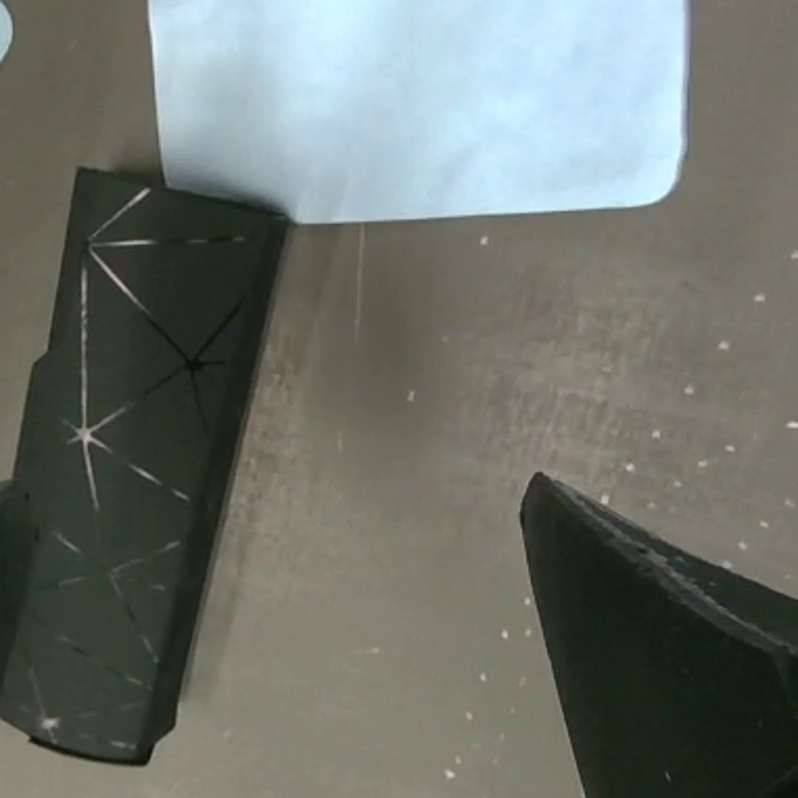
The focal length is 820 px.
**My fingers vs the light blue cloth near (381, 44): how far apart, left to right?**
About 26mm right.

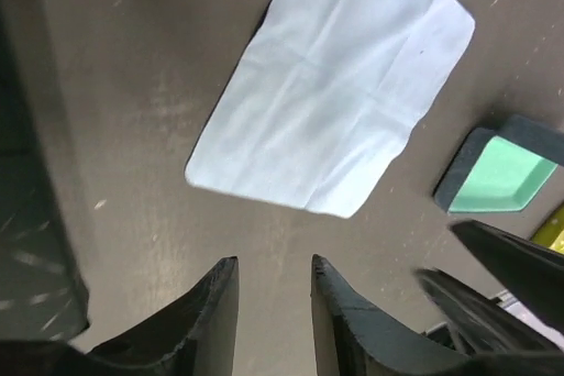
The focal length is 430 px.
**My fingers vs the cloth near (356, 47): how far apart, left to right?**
About 40mm right.

